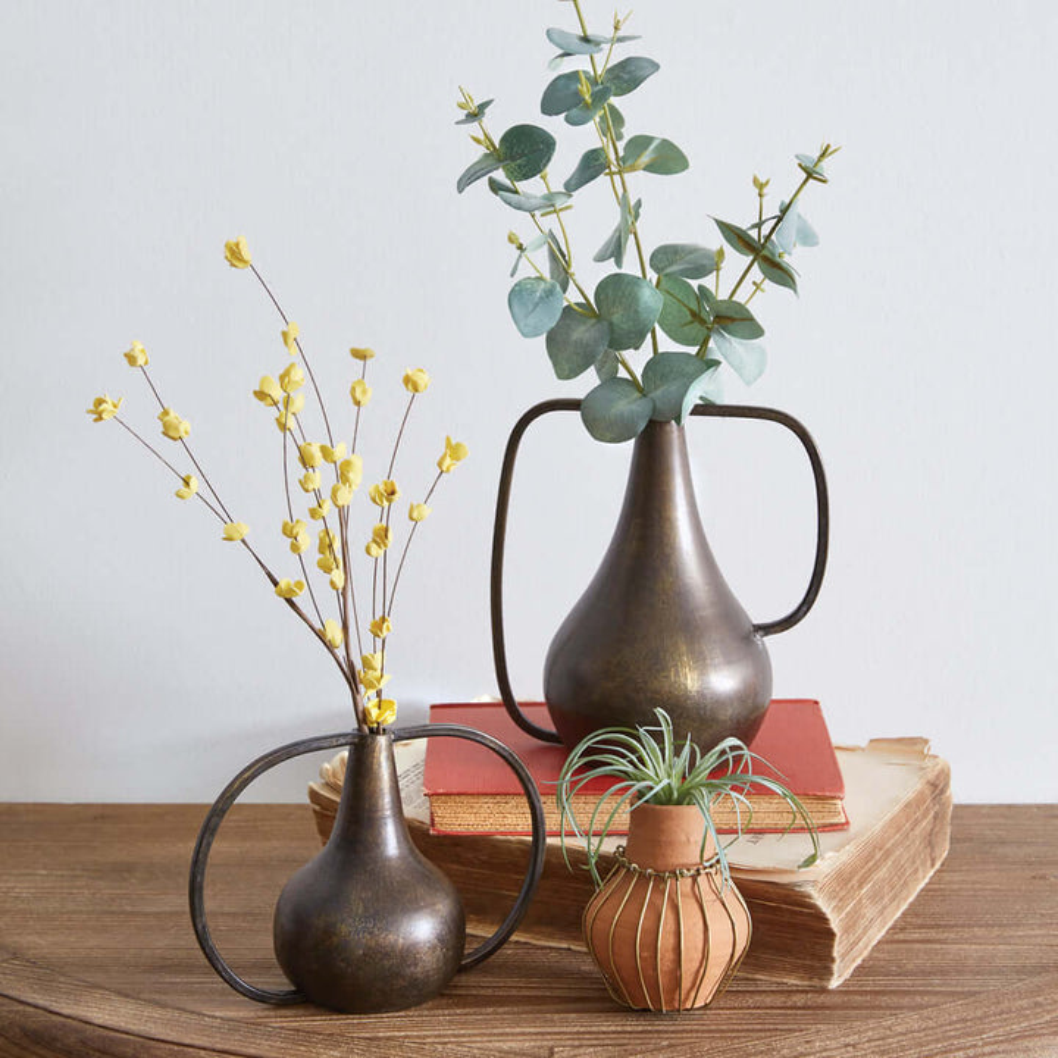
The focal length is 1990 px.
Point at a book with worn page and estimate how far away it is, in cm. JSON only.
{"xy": [763, 866], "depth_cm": 95.0}
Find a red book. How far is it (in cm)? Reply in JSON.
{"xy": [506, 807], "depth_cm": 99.9}
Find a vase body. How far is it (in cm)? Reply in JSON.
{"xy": [659, 619], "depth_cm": 98.6}
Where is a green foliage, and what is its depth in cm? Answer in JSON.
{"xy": [666, 782], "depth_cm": 91.1}
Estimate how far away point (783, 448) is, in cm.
121.8
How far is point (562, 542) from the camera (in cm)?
123.7
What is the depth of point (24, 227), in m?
1.209
